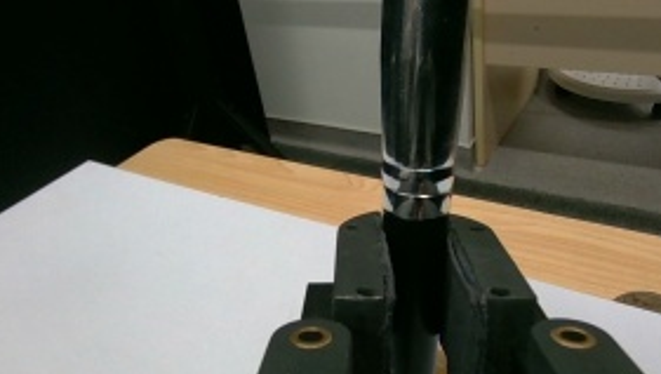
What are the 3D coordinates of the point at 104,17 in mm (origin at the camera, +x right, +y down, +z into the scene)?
(-483, -363, 1163)

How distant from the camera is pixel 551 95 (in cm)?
187.8

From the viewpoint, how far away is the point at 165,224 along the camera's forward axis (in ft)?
1.45

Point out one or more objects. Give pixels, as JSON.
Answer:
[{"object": "upright makeup brush", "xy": [417, 95]}]

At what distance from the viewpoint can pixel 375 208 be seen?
43.9 cm

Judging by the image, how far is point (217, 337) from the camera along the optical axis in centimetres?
32.3

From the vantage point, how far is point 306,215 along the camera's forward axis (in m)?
0.45

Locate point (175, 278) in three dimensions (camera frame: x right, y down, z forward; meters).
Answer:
(-0.113, 0.068, 0.380)

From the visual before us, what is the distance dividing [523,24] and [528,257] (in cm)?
108.0

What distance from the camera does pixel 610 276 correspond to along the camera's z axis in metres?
0.33

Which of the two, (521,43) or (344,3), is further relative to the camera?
(344,3)

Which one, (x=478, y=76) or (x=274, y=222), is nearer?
(x=274, y=222)

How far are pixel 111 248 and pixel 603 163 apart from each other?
142.9cm

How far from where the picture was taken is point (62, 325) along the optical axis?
1.174ft

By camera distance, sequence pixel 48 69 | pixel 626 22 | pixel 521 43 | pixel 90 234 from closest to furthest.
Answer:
pixel 90 234 < pixel 48 69 < pixel 626 22 < pixel 521 43

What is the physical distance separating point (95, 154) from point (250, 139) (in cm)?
48.4

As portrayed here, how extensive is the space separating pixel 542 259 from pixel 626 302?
6.2 cm

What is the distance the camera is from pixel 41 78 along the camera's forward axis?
1073 mm
